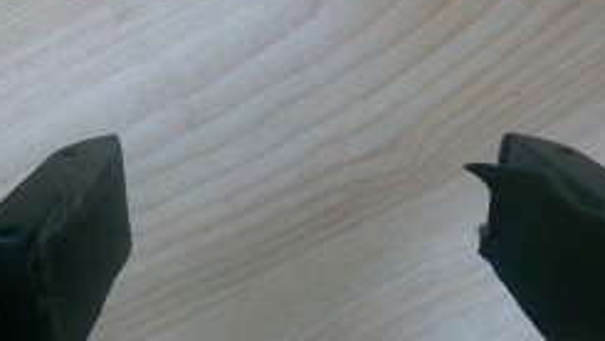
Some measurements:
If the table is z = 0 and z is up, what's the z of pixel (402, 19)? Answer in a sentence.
Measured up from the table, pixel (402, 19) is at 0.0 cm.
